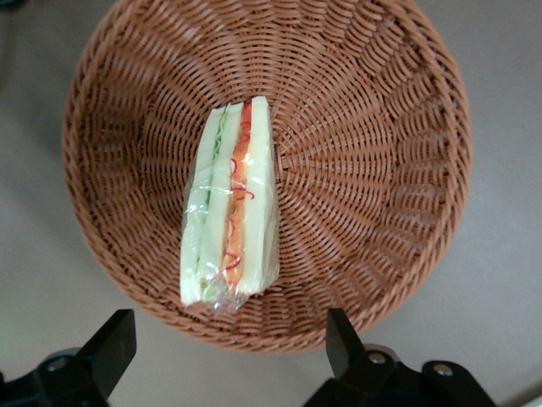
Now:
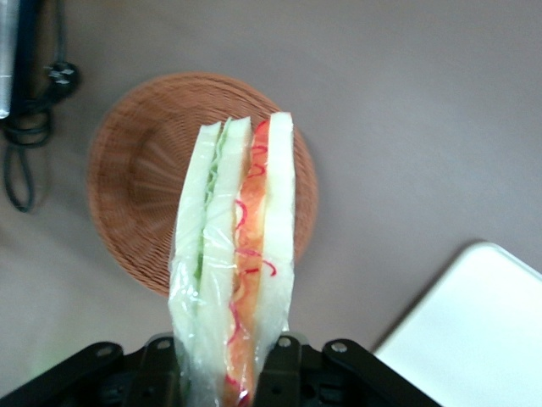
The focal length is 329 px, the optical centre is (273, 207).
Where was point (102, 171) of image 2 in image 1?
[103, 81]
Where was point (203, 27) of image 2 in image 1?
out of view
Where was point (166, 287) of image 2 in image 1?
[157, 301]
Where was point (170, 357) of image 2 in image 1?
on the gripper
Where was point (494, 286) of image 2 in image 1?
out of view
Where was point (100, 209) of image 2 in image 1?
[82, 144]
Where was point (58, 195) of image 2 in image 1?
[16, 105]
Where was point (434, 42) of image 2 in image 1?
out of view
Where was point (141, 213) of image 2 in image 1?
[147, 171]
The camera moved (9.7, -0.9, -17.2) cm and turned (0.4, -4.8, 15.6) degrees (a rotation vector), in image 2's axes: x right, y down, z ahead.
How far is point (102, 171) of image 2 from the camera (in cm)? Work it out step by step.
Same point in image 1: (103, 81)
Lens distortion: small
With the camera's turn undone = (103, 81) rotated by (-0.4, 4.8, -15.6) degrees = (111, 133)
Disparity in y = 133 - 171 = -38 px
Pixels from centre = 133 - 207 = -74 px
Depth = (focal length * move down - pixels from centre * move ahead) / disparity = (329 * (-0.9) - (-74) * (-17.2)) / (-38) = (-296.1 - 1272.8) / (-38) = -1568.9 / (-38) = 41.3 cm
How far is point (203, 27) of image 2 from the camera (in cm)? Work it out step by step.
Same point in image 1: out of view, so can't triangulate
Depth: about 41.5 cm
